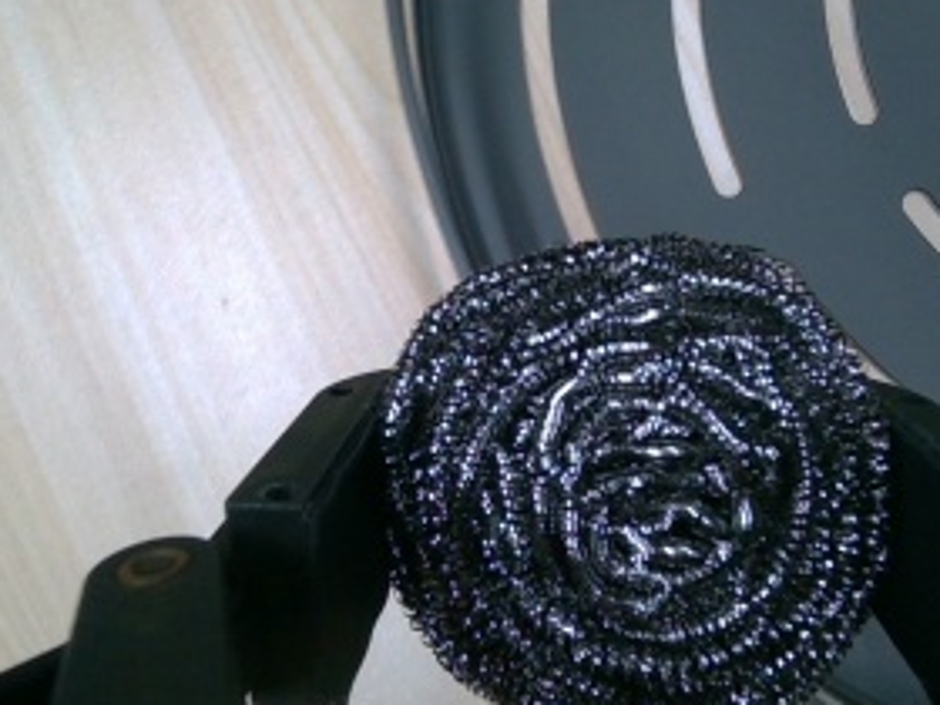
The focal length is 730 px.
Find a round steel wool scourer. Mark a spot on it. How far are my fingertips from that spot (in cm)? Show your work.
Where the fingertips would meet: pixel (600, 408), depth: about 11.2 cm
Round steel wool scourer: pixel (636, 441), depth: about 7.3 cm
Ahead = object depth - fingertip depth = 7.3 - 11.2 = -3.9 cm
Right of the fingertips: about 0.1 cm
Down from the fingertips: about 0.1 cm
Total distance = sqrt(ahead^2 + right^2 + down^2) = sqrt((-3.9)^2 + 0.1^2 + 0.1^2) = 3.9 cm
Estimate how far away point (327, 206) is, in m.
0.195
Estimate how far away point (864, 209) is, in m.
0.190
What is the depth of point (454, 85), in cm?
19.3
